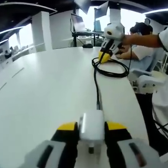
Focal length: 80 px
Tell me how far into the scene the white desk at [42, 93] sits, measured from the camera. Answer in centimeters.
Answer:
about 20.7cm
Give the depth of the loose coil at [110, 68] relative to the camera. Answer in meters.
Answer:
about 0.301m
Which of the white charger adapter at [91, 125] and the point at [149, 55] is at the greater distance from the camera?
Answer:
the point at [149, 55]
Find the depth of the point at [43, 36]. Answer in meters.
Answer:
about 3.279m
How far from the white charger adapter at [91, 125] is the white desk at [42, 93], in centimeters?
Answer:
about 17.5cm
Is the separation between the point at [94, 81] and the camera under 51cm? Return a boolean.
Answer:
true
